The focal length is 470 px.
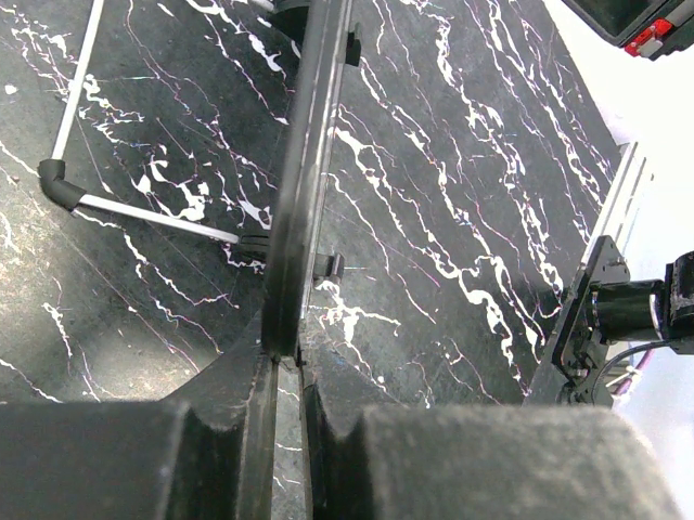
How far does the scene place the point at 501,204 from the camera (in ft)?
1.50

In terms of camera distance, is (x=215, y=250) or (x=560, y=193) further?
(x=560, y=193)

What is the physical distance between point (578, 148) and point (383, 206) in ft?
1.14

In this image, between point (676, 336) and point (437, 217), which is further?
point (676, 336)

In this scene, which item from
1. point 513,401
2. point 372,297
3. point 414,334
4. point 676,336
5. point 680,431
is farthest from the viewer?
point 680,431

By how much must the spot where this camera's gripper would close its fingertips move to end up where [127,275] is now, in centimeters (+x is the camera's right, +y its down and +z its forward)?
(-9.1, -1.1, 7.7)

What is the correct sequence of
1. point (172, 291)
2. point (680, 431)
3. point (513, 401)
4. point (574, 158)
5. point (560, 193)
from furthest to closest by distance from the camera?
1. point (680, 431)
2. point (574, 158)
3. point (560, 193)
4. point (513, 401)
5. point (172, 291)

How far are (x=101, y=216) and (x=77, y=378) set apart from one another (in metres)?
0.08

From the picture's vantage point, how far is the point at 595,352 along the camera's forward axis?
1.706ft

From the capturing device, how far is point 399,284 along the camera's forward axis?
0.35 meters

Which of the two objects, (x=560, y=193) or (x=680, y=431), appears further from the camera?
(x=680, y=431)

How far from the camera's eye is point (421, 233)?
376 mm

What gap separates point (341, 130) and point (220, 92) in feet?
0.31

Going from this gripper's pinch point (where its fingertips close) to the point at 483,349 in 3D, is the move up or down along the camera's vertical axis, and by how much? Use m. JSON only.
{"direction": "down", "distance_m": 0.056}

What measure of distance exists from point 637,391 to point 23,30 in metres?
0.68

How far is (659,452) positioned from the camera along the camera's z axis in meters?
0.61

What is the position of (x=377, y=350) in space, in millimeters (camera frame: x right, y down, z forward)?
(20, 62, 328)

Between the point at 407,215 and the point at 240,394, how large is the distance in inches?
11.89

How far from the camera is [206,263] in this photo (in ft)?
0.83

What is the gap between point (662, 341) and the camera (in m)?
0.48

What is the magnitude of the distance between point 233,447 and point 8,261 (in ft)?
0.67

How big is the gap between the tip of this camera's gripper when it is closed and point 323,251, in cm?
16.3

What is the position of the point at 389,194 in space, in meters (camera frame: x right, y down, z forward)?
(0.031, -0.049, 0.359)

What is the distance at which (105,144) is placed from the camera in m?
0.23

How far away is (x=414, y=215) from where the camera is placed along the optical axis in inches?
14.72

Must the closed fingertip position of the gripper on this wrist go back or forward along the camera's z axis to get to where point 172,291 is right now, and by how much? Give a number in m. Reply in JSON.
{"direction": "forward", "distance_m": 0.091}

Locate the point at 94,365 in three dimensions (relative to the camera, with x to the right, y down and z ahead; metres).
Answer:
(-0.119, 0.050, 0.209)
